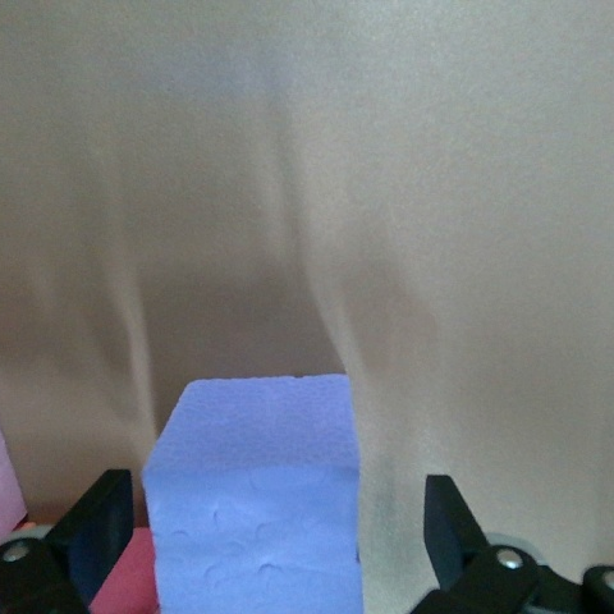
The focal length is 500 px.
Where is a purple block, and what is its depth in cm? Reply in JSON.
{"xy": [251, 472], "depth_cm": 12.1}
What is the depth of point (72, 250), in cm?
16.8
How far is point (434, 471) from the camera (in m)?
0.190
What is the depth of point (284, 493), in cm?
12.3
